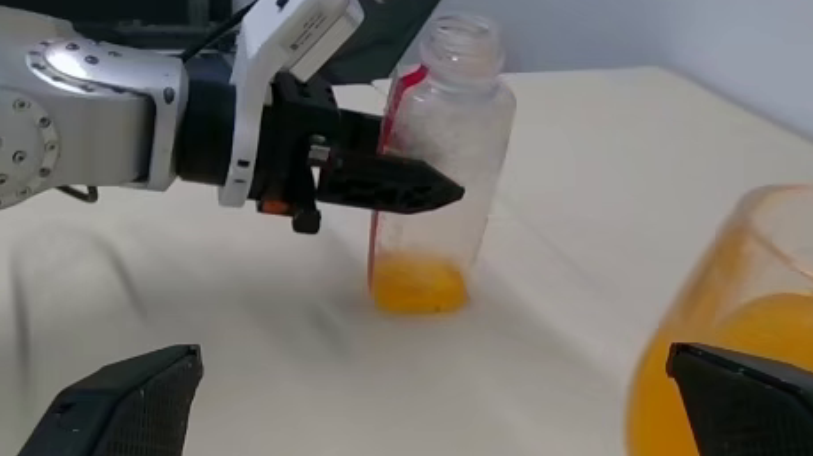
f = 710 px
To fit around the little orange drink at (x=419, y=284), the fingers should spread 3.4 cm.
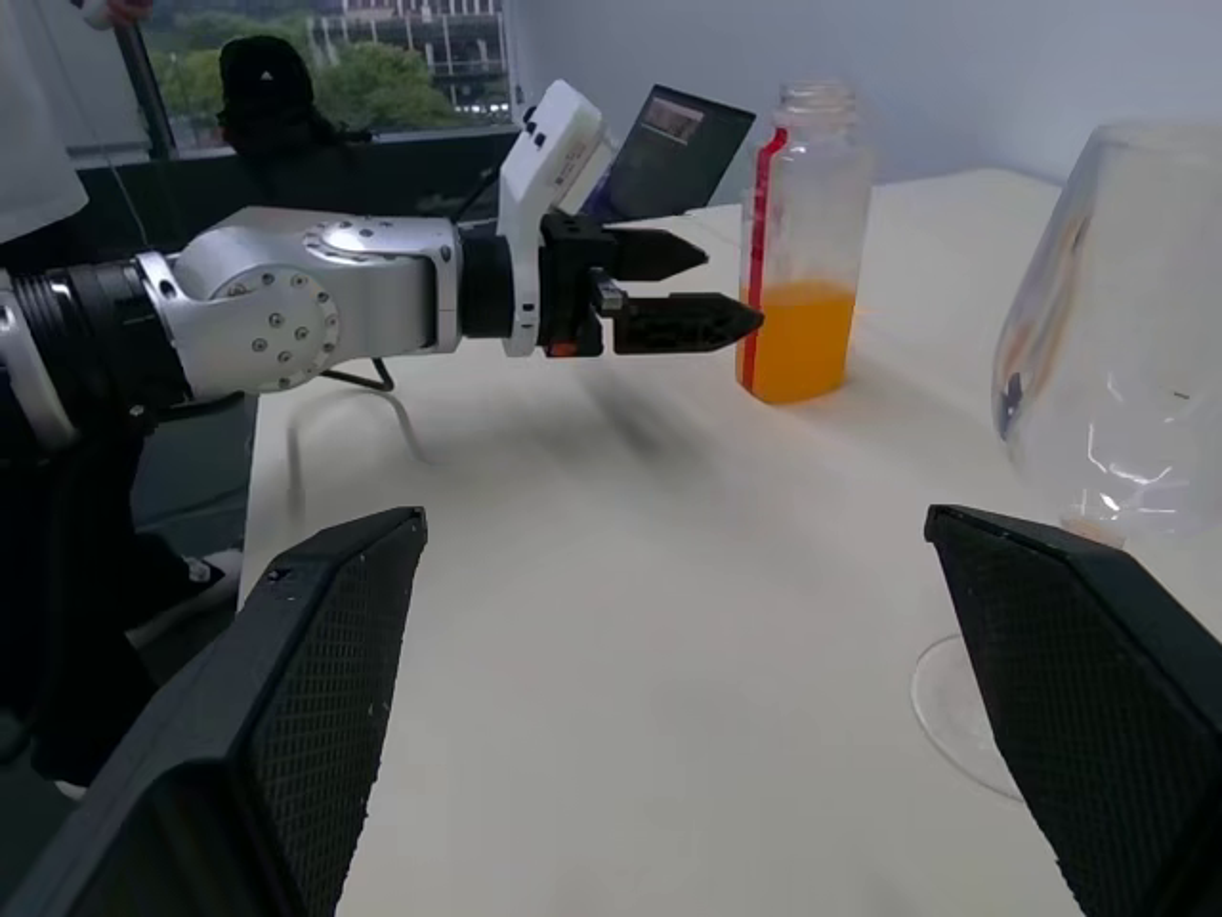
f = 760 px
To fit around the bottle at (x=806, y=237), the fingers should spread 6.5 cm.
